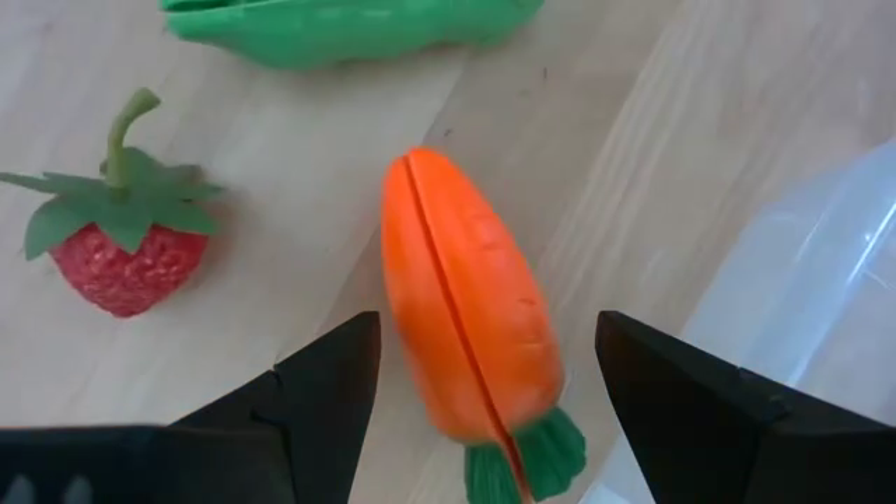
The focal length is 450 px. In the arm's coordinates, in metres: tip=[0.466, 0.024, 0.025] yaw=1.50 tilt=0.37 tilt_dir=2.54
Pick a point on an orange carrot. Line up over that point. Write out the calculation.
Orange carrot: at (469, 308)
Where the gripper would land: (493, 335)
Error right in the image ≈ -0.009 m
Error up in the image ≈ 0.008 m
Image right, in the arm's axes = (cos(yaw), sin(yaw)) = (cos(1.50), sin(1.50)) = (0.071, 0.997)
Image up, in the arm's axes = (-sin(yaw), cos(yaw)) = (-0.997, 0.071)
Move = error right × image right + error up × image up = -0.009 × (0.071, 0.997) + 0.008 × (-0.997, 0.071) = (-0.009, -0.008) m
Target = tip + move = (0.466, 0.024) + (-0.009, -0.008) = (0.457, 0.016) m
Length of the move = √((-0.009)² + (-0.008)²) = 0.012 m
Lined up to begin with (within 0.02 m)? 0.012 < 0.02, so yes
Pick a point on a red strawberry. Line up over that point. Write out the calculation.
Red strawberry: at (126, 240)
Where the gripper would land: (493, 335)
Error right in the image ≈ -0.077 m
Error up in the image ≈ 0.024 m
Image right, in the arm's axes = (cos(yaw), sin(yaw)) = (cos(1.50), sin(1.50)) = (0.071, 0.997)
Image up, in the arm's axes = (-sin(yaw), cos(yaw)) = (-0.997, 0.071)
Move = error right × image right + error up × image up = -0.077 × (0.071, 0.997) + 0.024 × (-0.997, 0.071) = (-0.029, -0.075) m
Target = tip + move = (0.466, 0.024) + (-0.029, -0.075) = (0.437, -0.051) m
Length of the move = √((-0.029)² + (-0.075)²) = 0.080 m
Lined up to begin with (within 0.02 m)? 0.080 ≥ 0.02, so no
